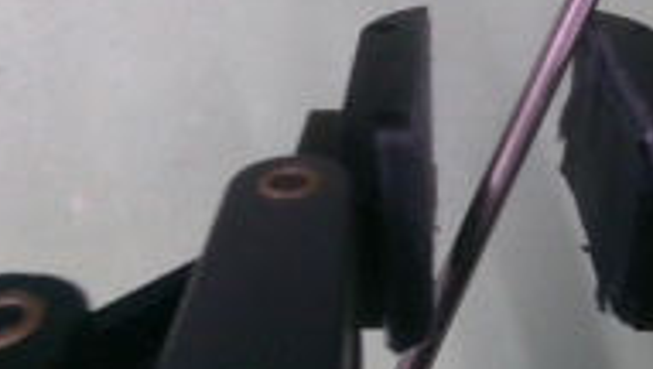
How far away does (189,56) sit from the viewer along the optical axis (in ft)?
0.60

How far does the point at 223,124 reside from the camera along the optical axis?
0.18 meters

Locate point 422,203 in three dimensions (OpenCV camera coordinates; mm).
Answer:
(11, 2, 85)

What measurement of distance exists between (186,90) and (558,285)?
97 millimetres

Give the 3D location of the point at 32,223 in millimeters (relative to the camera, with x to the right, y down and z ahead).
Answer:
(-65, 9, 182)

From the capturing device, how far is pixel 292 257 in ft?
0.23

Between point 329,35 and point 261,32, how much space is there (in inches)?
0.65

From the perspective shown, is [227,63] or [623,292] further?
[227,63]

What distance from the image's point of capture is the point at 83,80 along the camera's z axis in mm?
186

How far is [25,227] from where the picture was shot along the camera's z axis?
0.18 m

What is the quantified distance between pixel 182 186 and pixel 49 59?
0.05 m

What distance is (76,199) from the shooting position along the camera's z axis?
0.593ft

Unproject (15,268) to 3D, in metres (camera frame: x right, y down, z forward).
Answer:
(-0.068, 0.018, 0.181)

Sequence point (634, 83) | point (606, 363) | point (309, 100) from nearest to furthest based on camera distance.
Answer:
point (634, 83), point (606, 363), point (309, 100)

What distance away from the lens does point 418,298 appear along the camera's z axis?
0.09 meters

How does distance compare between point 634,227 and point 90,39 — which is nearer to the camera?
point 634,227

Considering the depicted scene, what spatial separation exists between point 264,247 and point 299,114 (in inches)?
4.14

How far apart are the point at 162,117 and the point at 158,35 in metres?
0.02

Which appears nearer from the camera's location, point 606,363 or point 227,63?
point 606,363

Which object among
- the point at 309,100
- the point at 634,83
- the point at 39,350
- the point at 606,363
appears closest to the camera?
the point at 39,350

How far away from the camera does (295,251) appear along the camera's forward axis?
0.07 m

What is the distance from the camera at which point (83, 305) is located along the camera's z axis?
2.74 inches
